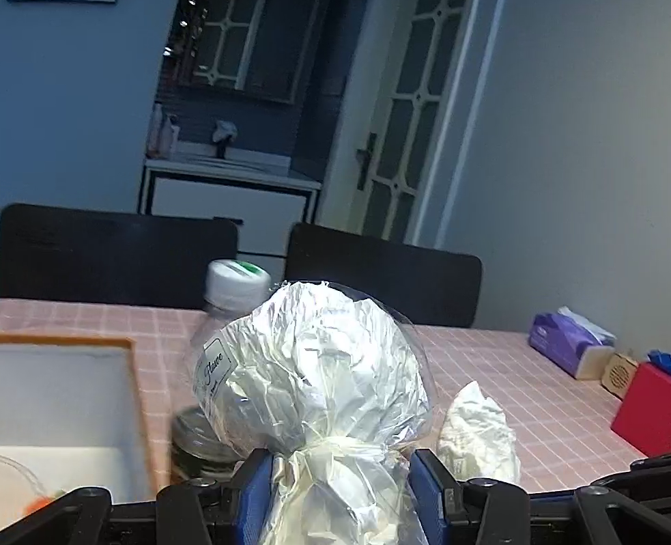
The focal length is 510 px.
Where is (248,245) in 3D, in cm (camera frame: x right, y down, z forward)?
(-37.9, -12.2, 222.9)

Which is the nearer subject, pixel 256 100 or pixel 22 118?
pixel 22 118

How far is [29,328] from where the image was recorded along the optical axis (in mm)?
592

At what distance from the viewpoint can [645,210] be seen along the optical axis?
857 millimetres

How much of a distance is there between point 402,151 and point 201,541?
1923 millimetres

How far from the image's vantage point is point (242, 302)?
272 millimetres

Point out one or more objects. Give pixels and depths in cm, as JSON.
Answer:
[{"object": "white cap", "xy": [236, 287], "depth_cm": 27.0}]

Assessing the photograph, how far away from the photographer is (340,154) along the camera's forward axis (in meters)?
2.168

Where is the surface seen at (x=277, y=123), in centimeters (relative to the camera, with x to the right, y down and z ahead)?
(-30.2, -78.2, 258.7)

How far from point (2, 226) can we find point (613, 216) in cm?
111.3

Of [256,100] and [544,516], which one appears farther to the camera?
[256,100]

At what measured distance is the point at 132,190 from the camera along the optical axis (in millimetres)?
1876

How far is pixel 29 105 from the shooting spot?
5.243 feet

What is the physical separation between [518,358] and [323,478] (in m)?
0.852

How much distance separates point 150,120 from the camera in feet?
5.960

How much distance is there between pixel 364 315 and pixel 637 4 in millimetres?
1117

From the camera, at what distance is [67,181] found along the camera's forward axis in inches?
68.94

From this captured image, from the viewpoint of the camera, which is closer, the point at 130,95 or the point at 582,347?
the point at 582,347
